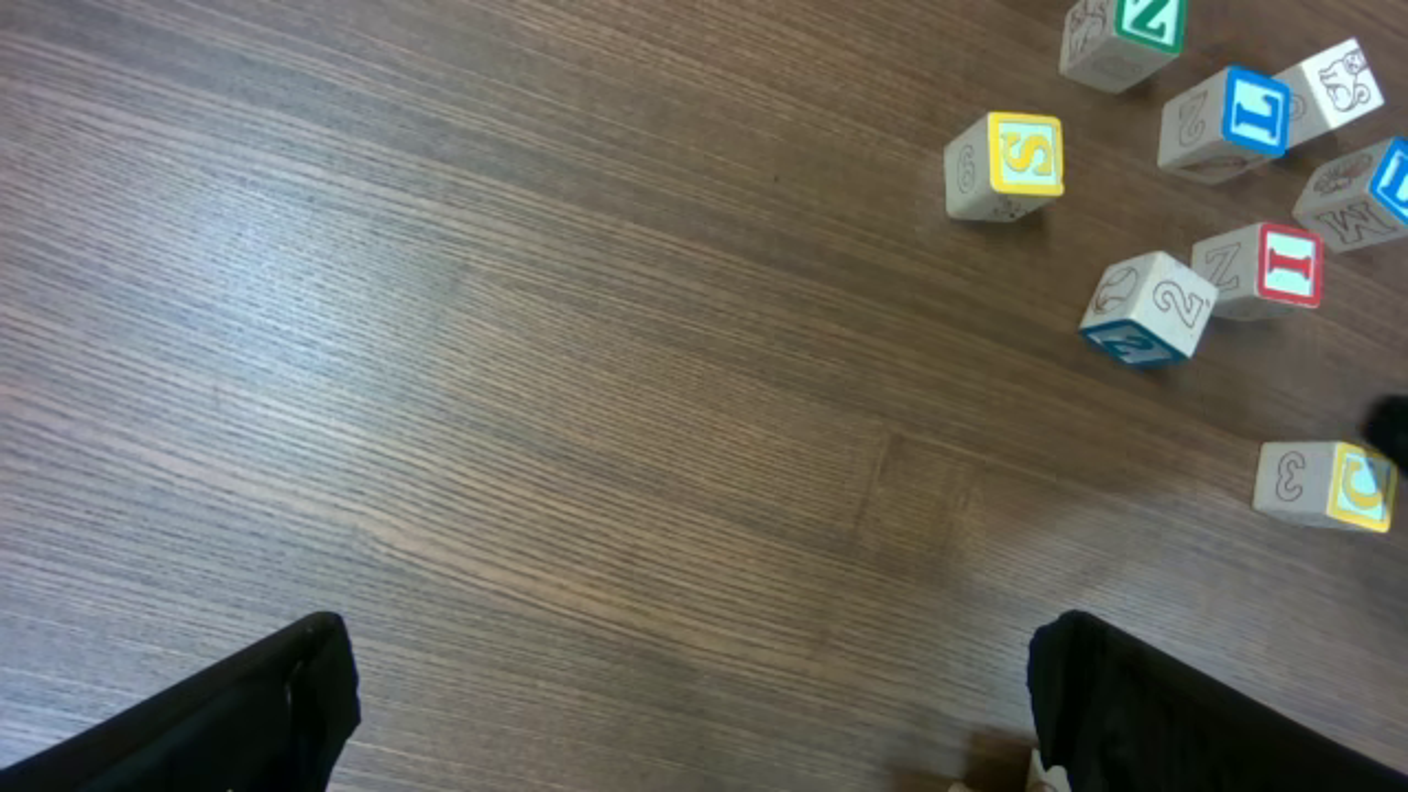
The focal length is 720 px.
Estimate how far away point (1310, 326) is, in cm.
31.0
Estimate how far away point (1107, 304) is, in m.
0.28
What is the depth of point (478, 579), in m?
0.23
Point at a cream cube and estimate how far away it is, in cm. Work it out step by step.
Location: (1004, 161)
Edges: (944, 167), (1061, 167)
Size in pixels = 1061 − 944 = 117 px
Real size ≈ 4.1 cm
Depth = focal length × real size / size in pixels = 720 × 4.1 / 117 = 25.2 cm
